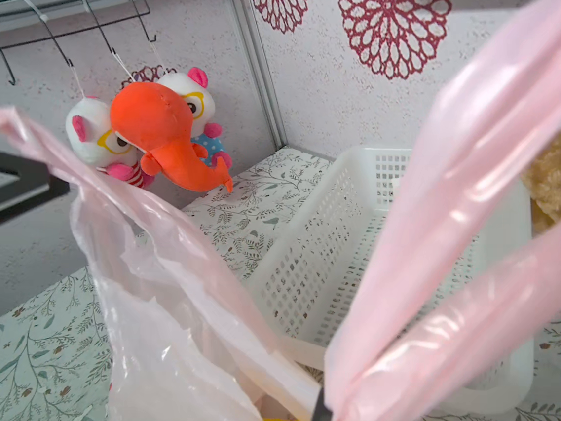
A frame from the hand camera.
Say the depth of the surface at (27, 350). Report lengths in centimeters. ~55.3cm.
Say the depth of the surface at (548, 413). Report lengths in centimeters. ~25.9cm.
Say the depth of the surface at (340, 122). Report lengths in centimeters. ~70.6cm.
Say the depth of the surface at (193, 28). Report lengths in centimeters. ~73.3cm.
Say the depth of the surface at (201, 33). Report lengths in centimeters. ~74.5cm.
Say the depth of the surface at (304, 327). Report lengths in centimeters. ~40.4cm.
